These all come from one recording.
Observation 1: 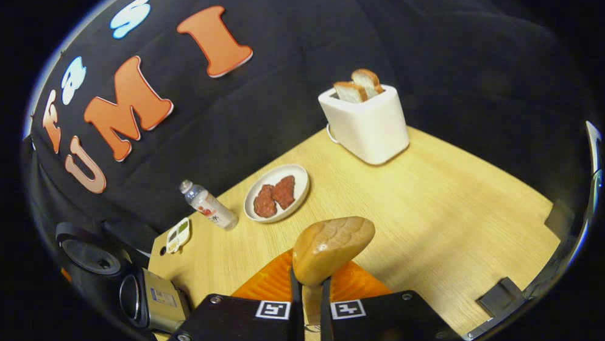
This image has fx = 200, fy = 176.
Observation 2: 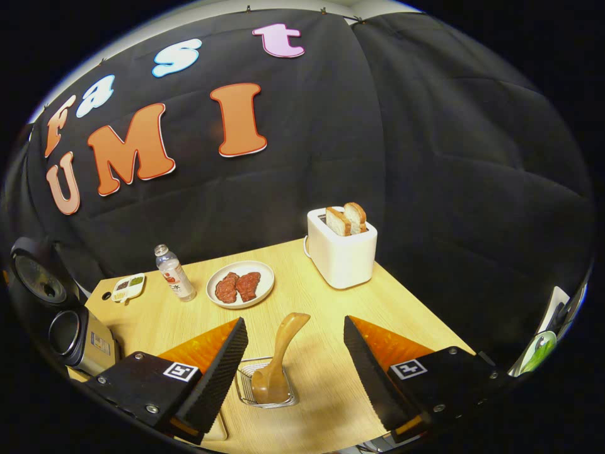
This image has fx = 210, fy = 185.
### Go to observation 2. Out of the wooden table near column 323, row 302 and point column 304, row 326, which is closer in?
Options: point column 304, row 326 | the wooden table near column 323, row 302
point column 304, row 326

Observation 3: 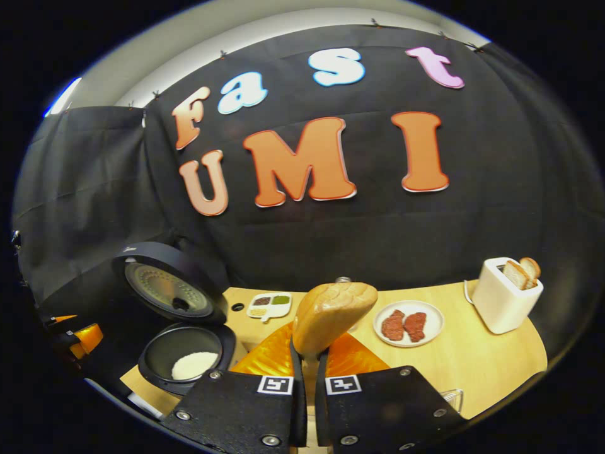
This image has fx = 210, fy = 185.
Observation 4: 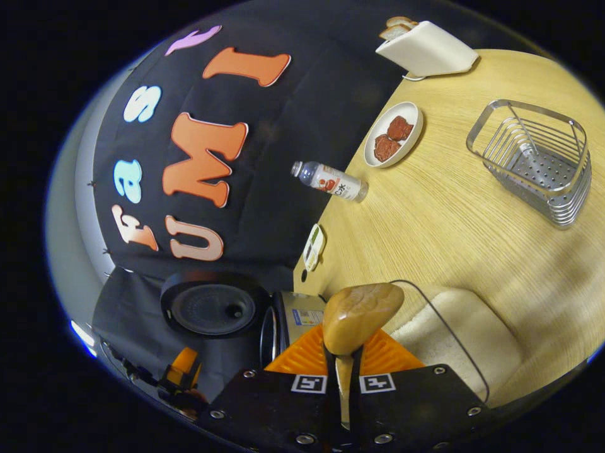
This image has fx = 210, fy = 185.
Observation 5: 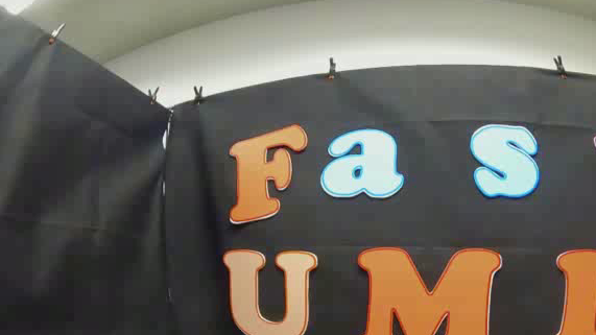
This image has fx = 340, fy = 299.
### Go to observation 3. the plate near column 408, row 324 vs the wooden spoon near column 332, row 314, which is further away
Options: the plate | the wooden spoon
the plate

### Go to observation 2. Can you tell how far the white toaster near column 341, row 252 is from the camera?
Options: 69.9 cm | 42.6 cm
42.6 cm

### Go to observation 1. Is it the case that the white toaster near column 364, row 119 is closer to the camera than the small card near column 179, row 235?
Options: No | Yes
Yes

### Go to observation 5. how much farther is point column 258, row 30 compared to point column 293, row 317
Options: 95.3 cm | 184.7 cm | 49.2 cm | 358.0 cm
95.3 cm

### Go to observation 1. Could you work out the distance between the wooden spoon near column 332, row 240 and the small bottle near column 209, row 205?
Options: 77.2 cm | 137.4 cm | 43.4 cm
43.4 cm

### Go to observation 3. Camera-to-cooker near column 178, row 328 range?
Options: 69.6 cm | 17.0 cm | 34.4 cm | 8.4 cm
34.4 cm

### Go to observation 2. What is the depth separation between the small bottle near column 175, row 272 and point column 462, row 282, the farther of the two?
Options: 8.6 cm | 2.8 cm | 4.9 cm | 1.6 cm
8.6 cm

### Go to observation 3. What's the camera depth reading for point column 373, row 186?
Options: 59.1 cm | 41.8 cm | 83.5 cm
59.1 cm

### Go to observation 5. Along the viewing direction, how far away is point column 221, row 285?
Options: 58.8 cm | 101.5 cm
101.5 cm

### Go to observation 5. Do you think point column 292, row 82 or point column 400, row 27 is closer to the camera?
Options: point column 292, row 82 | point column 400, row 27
point column 292, row 82

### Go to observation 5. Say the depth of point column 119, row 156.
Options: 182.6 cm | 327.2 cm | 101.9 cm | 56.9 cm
101.9 cm

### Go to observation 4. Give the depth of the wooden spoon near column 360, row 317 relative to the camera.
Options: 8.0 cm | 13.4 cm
8.0 cm

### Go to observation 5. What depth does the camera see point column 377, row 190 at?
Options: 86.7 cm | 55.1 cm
86.7 cm

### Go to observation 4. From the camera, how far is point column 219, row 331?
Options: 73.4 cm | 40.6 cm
40.6 cm

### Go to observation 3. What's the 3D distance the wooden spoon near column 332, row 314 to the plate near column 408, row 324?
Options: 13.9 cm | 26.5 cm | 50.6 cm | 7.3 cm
50.6 cm

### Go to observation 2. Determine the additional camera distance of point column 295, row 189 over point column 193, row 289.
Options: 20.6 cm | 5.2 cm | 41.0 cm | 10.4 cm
20.6 cm

